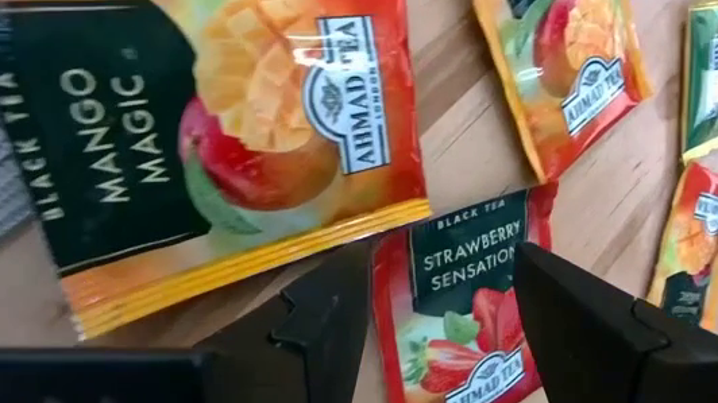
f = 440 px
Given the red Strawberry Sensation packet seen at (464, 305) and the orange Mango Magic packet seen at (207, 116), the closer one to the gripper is the red Strawberry Sensation packet.
